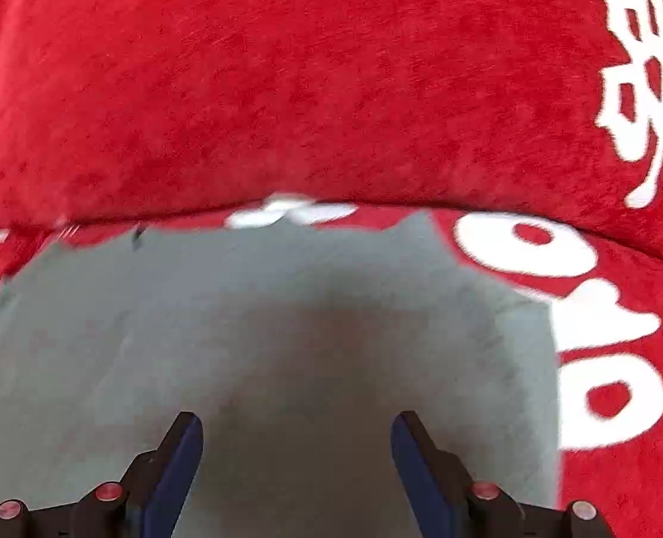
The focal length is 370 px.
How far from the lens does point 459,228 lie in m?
0.260

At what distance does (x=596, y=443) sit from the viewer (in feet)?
0.492

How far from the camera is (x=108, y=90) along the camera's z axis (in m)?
0.216

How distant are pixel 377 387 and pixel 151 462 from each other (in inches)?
4.73

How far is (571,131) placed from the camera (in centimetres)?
20.1

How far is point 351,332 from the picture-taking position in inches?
7.95

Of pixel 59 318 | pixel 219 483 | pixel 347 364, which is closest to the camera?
pixel 219 483

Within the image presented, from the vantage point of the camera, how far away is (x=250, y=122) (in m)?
0.233

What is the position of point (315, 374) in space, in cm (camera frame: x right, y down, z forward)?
(-0.8, 5.5, 18.5)

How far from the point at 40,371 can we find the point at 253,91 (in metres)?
0.241

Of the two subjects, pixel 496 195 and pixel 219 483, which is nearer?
pixel 219 483

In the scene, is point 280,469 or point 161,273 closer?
point 280,469

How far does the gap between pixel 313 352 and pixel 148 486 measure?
131 mm

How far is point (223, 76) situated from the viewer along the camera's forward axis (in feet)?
0.694

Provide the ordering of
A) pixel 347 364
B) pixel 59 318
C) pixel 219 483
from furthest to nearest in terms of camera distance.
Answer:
pixel 59 318, pixel 347 364, pixel 219 483

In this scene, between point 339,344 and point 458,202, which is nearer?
point 339,344

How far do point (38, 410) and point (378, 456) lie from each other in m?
0.213

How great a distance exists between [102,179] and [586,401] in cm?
39.5

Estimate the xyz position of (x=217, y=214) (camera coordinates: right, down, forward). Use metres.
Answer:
(-0.097, -0.049, 0.305)

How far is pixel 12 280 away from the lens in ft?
0.849

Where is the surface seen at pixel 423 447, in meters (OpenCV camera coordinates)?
(0.027, 0.049, 0.092)

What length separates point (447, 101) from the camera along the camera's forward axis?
8.21 inches

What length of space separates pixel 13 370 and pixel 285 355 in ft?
0.694
